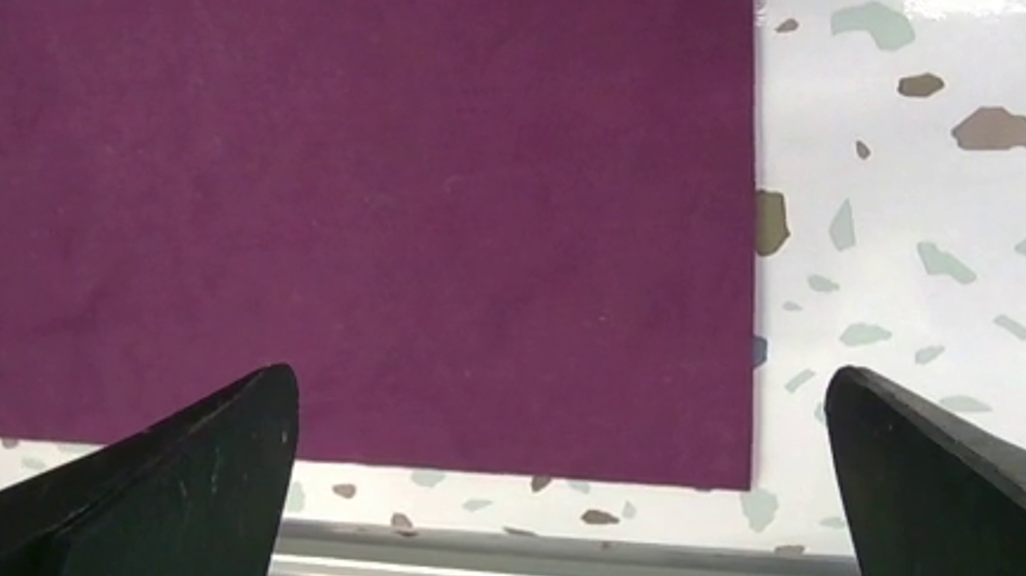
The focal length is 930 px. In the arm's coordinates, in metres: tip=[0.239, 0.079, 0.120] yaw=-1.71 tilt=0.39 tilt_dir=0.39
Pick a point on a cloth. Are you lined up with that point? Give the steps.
Cloth: pixel (269, 45)
Going straight down, the gripper lands at: (652, 126)
Offset right in the picture ~ -0.104 m
Offset up in the picture ~ 0.016 m
Picture right, in the arm's axes = (cos(yaw), sin(yaw)) = (cos(-1.71), sin(-1.71)) = (-0.139, -0.990)
Picture up, in the arm's axes = (-sin(yaw), cos(yaw)) = (0.990, -0.139)
Move = offset right * picture right + offset up * picture up = -0.104 * (-0.139, -0.990) + 0.016 * (0.990, -0.139) = (0.030, 0.101) m
New position = tip + move = (0.239, 0.079) + (0.030, 0.101) = (0.269, 0.180) m
Distance to move = sqrt(0.030**2 + 0.101**2) = 0.105 m
Lined up (within 0.02 m)? 0.105 >= 0.02, so no
